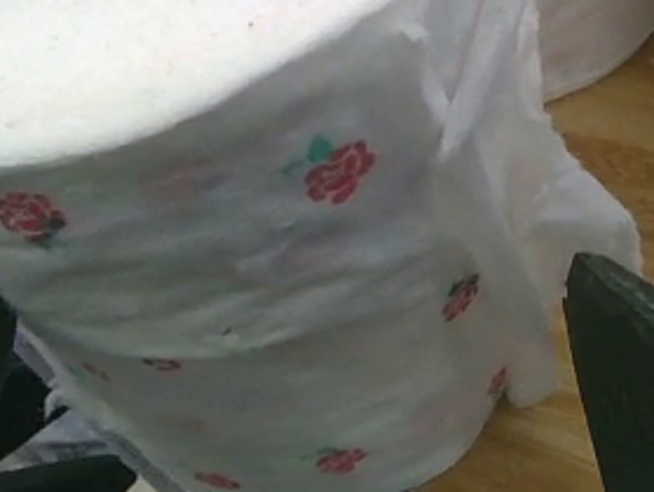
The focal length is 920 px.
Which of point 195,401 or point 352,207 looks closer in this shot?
point 352,207

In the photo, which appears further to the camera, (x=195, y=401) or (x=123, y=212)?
(x=195, y=401)

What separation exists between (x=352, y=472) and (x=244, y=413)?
0.03 metres

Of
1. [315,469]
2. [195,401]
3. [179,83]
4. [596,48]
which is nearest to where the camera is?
[179,83]

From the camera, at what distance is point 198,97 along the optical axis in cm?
9.2

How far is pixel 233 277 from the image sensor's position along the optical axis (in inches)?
4.50

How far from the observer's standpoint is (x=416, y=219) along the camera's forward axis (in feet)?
0.39

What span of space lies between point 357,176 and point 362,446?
65 mm

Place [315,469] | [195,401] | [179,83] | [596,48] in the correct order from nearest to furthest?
[179,83]
[195,401]
[315,469]
[596,48]

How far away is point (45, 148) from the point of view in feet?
0.31

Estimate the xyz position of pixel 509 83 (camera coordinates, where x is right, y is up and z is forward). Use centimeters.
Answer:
(2.4, 2.1, 11.8)

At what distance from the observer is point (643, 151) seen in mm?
212

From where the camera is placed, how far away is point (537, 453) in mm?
182

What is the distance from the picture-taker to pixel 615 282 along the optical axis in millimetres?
129

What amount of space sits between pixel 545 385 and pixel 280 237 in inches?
3.56

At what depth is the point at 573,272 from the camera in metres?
0.15

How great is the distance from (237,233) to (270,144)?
14 mm

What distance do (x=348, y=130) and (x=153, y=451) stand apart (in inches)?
3.21

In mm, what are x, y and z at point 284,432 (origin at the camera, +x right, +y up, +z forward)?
(-7, -29, 149)

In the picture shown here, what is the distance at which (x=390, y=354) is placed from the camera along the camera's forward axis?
141 millimetres

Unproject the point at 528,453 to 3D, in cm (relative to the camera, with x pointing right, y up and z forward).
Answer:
(3.9, -4.0, 18.2)

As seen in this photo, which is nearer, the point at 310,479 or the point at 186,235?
the point at 186,235

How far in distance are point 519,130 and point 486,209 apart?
1.2 centimetres
